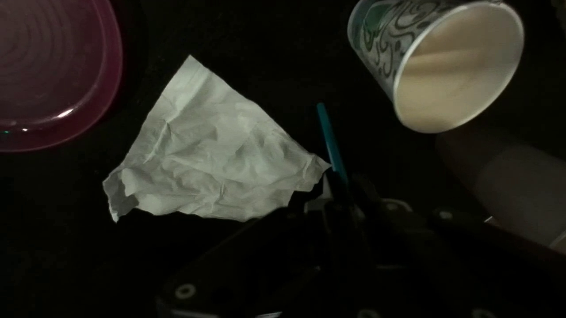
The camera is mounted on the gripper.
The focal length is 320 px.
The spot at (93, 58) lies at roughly 10 inches from the camera.
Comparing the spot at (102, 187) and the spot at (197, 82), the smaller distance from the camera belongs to the spot at (197, 82).
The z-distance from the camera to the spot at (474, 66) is 9 inches.
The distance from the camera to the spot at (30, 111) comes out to 10 inches.
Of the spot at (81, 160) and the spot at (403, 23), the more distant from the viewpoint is the spot at (81, 160).
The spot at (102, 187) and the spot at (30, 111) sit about 4 inches from each other.
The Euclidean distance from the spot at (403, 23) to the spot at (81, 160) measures 11 inches.
